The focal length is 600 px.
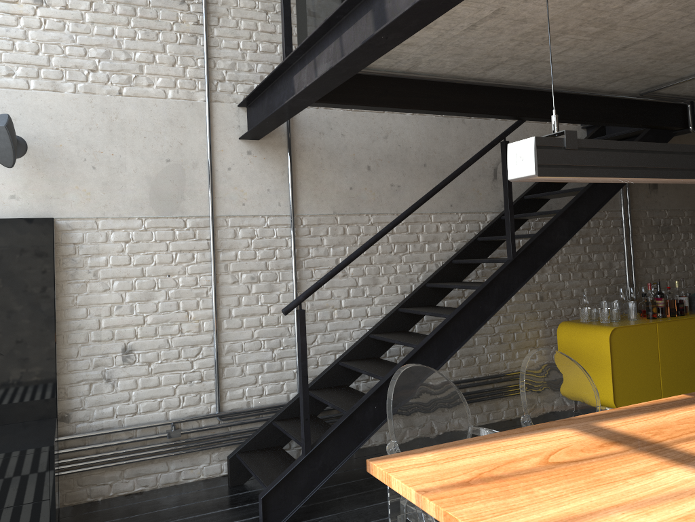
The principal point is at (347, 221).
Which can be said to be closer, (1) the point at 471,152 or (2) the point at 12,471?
(2) the point at 12,471

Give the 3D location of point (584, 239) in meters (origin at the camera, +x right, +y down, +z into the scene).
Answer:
(2.16, 0.16, 5.46)

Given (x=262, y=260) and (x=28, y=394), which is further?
(x=262, y=260)

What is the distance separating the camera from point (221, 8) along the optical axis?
419cm

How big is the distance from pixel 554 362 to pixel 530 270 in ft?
4.25

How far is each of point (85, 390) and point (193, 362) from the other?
26.0 inches

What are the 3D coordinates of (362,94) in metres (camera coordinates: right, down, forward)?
(0.09, -0.73, 3.44)

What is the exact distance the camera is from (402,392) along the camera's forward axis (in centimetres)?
246

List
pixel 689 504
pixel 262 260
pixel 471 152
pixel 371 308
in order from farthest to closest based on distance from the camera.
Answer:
pixel 471 152 → pixel 371 308 → pixel 262 260 → pixel 689 504

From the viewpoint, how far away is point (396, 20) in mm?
2160

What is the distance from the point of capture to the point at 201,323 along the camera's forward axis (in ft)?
13.1

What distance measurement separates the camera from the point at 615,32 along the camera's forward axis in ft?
9.91

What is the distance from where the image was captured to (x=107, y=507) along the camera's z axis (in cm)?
355

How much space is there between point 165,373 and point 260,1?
2658 mm

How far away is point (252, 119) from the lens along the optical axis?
13.4 ft

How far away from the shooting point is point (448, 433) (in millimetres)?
2463

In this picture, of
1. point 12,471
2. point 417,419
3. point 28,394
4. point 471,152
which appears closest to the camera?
point 417,419

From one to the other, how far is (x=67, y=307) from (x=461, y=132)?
3.21 m

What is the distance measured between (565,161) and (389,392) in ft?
3.90

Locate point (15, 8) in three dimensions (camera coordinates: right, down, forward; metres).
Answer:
(-2.02, -1.30, 3.65)

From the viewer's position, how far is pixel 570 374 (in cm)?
276

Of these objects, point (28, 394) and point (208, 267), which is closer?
point (28, 394)

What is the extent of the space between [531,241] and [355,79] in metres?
1.62
